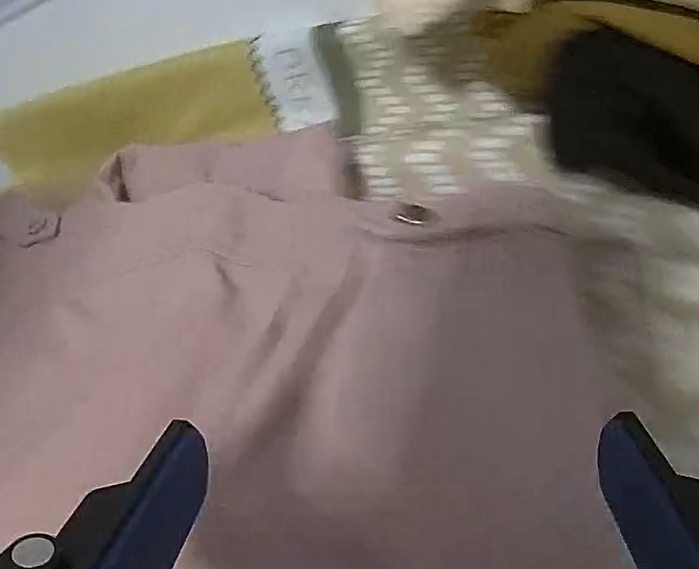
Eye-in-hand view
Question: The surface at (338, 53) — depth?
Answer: About 16 in.

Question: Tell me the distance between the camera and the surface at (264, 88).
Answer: About 18 in.

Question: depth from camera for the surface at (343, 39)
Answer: About 16 in.

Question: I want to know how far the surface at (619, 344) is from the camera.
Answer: About 8 in.

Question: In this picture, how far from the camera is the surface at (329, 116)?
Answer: About 17 in.

